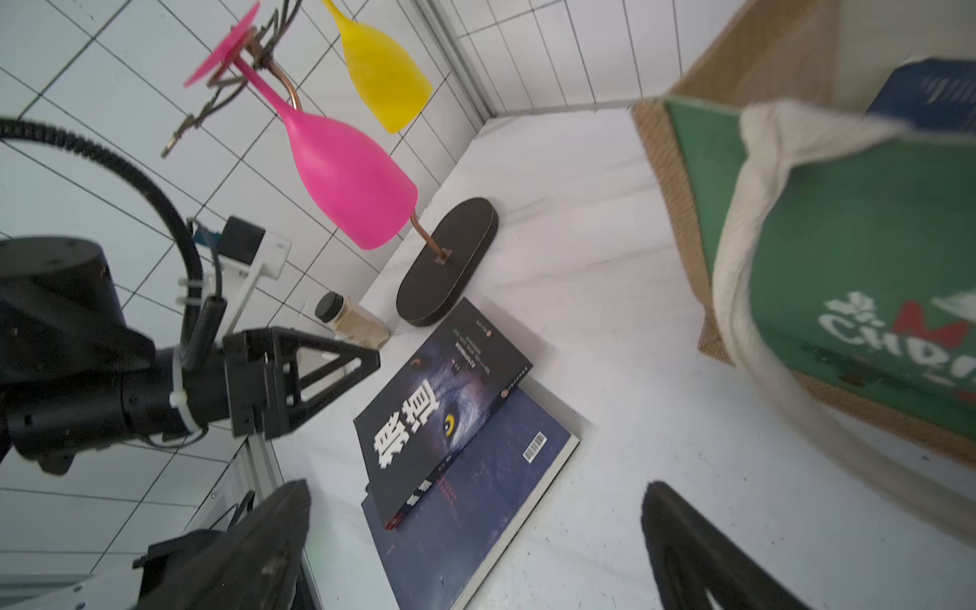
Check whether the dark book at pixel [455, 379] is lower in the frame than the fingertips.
no

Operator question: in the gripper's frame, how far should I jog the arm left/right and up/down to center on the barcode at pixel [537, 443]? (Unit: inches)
right by 2.1 in, down by 6.0 in

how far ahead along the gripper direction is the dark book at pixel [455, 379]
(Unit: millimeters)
237 mm

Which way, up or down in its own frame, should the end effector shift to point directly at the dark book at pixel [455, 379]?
down

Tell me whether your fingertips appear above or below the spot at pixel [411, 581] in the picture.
above

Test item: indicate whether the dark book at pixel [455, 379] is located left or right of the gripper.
left

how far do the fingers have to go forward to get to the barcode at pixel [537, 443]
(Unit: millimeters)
160 mm

